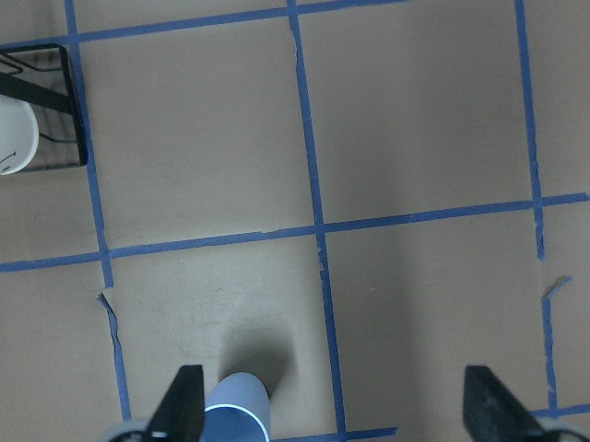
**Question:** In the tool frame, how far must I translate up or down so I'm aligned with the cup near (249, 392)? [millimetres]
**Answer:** down by 141

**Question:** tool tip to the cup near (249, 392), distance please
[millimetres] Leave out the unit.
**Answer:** 295

